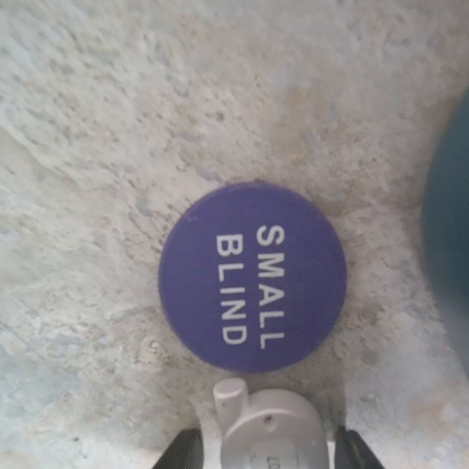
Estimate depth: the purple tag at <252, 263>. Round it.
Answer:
About 8 cm from the camera.
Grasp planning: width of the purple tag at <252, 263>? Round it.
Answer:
It measures about 5 cm.
